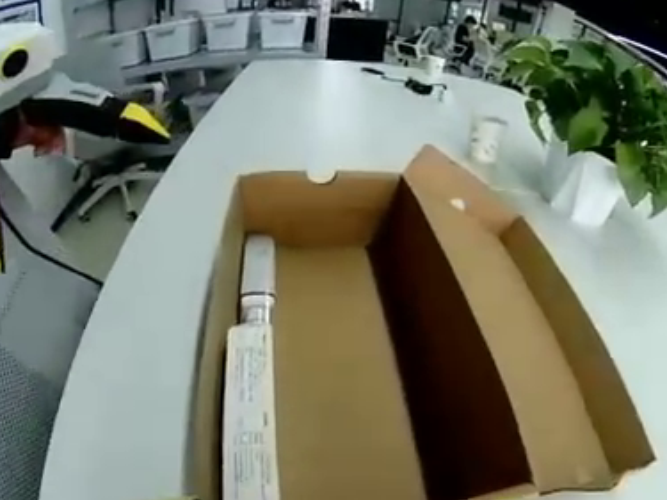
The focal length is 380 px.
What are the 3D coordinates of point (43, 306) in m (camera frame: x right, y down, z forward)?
(-0.254, 0.033, 0.256)

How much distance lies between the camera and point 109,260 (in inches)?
60.70

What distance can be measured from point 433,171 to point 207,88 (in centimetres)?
254.3

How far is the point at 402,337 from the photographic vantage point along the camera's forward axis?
11.79 inches

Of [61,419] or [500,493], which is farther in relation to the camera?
[61,419]

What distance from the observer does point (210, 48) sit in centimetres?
197.3

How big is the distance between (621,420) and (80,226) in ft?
7.38

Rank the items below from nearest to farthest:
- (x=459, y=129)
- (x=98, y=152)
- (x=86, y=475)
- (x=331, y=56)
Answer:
(x=86, y=475) → (x=459, y=129) → (x=98, y=152) → (x=331, y=56)

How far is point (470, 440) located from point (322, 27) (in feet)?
7.11

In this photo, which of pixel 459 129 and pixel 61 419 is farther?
pixel 459 129

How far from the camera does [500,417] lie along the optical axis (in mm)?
167

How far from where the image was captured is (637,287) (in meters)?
0.41

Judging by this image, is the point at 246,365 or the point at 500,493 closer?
the point at 500,493

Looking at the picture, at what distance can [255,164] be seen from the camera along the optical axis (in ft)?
1.81

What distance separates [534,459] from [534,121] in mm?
652

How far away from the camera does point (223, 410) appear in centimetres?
18.4

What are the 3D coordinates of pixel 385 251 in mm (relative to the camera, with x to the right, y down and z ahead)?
(52, 1, 376)

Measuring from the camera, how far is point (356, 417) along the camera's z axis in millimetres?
243

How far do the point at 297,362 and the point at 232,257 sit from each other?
0.313 ft

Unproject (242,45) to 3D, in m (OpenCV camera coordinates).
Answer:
(-0.533, -1.260, 1.982)

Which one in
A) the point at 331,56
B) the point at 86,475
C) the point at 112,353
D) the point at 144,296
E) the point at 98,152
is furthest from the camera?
the point at 331,56

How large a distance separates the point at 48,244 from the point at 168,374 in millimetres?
178

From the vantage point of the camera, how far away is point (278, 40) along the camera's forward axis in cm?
198.3
